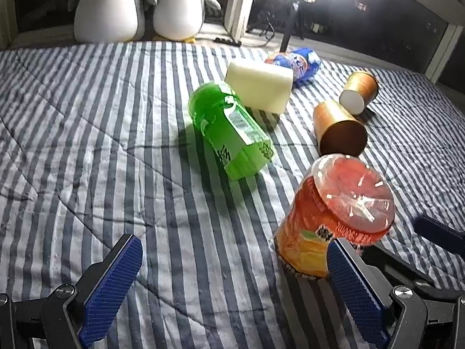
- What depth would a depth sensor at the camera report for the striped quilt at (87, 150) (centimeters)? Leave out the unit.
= 29
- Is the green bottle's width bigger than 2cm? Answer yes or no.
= yes
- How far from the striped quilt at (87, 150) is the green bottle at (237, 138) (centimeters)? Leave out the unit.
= 19
